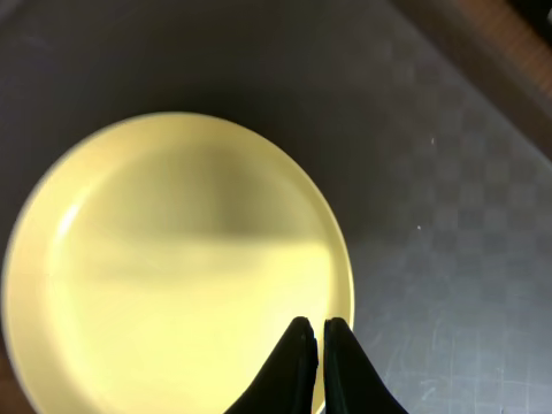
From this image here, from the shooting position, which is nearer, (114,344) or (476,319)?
(476,319)

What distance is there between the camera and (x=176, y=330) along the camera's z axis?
0.216 m

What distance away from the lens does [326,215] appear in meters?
0.193

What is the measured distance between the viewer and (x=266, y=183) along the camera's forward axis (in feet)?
0.678

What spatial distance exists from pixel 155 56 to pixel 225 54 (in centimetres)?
4.3

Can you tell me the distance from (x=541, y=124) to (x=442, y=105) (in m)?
0.050

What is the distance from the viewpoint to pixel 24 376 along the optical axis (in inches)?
8.70

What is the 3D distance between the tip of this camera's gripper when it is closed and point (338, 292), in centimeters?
10.3

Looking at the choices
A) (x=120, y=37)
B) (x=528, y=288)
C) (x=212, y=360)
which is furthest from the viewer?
(x=120, y=37)

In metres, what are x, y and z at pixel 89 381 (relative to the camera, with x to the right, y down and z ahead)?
(-0.107, 0.101, 0.225)

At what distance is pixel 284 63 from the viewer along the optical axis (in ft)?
0.686

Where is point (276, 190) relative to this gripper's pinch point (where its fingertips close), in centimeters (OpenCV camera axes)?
(-0.8, -4.3, 11.0)

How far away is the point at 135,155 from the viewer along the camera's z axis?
221 mm

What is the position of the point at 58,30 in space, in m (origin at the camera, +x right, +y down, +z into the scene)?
(-0.133, -0.108, 0.241)

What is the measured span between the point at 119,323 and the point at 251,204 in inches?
4.08

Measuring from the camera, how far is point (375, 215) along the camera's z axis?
195 mm

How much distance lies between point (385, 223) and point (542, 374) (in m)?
0.108

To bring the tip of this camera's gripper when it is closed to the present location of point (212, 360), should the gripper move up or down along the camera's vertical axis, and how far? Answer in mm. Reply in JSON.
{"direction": "down", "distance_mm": 51}

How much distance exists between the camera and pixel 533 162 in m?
0.177

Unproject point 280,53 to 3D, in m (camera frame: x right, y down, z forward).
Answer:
(0.003, -0.086, 0.210)

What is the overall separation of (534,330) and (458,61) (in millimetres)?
143

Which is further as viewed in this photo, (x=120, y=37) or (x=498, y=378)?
(x=120, y=37)

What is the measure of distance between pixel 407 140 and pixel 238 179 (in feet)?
0.309

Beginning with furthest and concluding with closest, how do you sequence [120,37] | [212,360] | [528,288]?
1. [120,37]
2. [212,360]
3. [528,288]

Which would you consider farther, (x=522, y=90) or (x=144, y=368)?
(x=144, y=368)

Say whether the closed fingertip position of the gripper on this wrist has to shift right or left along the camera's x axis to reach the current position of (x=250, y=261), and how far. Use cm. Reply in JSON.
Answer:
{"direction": "left", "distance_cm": 2.2}

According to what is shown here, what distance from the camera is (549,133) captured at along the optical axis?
17.5 centimetres
